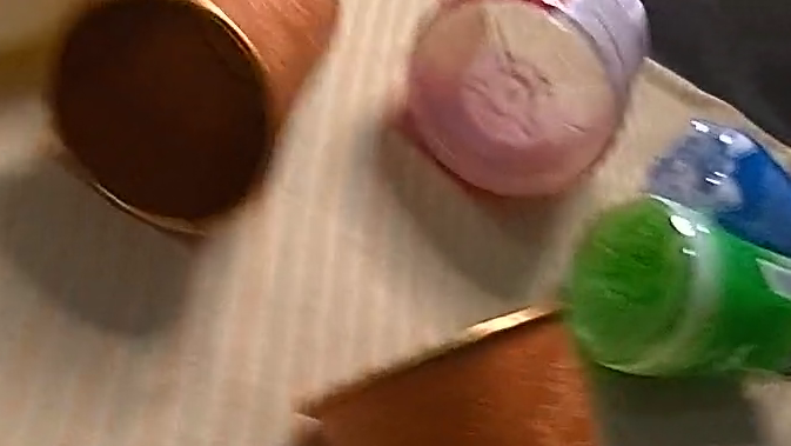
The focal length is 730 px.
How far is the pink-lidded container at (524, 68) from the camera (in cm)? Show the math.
Actual size ≈ 7.9 cm
Edges: (419, 29), (625, 106)
Apparent size = √((625 - 419)² + (106 - 29)²) = 220 px
Depth = focal length × actual size / apparent size = 730 × 7.9 / 220 = 26.2 cm
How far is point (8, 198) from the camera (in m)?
0.18
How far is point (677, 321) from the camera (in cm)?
23.3
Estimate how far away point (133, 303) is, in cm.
18.8
